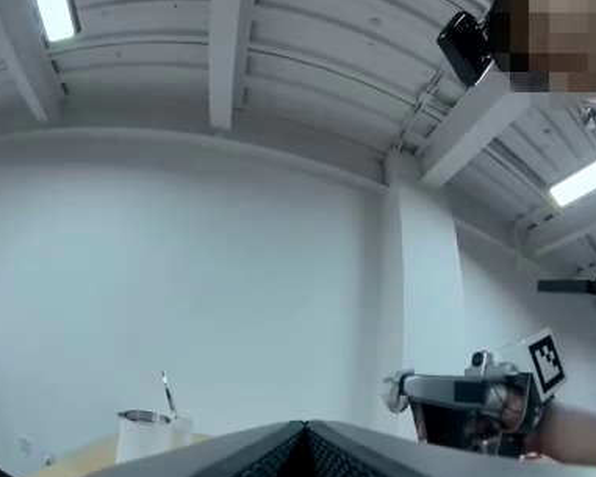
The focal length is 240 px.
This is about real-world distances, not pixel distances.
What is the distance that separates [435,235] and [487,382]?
55.94 inches

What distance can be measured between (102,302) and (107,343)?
214 mm

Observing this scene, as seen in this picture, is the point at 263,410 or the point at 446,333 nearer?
the point at 263,410

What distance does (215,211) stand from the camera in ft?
4.39

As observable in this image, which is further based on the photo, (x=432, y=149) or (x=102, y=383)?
(x=432, y=149)

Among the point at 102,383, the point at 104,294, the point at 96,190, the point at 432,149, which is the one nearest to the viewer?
the point at 102,383

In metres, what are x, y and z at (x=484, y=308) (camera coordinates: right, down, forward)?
(1.463, 0.474, 1.518)

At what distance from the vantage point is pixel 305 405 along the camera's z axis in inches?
38.16

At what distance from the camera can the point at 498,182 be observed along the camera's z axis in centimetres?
171.8

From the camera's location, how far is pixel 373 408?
1.00 meters

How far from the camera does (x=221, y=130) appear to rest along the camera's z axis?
1.50 meters

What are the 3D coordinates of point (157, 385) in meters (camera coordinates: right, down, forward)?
(-0.679, 0.667, 0.865)

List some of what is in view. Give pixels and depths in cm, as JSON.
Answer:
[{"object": "teapot", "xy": [147, 433], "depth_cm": 34.6}]

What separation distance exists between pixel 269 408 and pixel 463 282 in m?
1.63

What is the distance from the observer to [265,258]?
1280 mm

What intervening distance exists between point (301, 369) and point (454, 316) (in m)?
0.90

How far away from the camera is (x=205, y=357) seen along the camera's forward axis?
0.98m

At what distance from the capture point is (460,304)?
3.883 feet
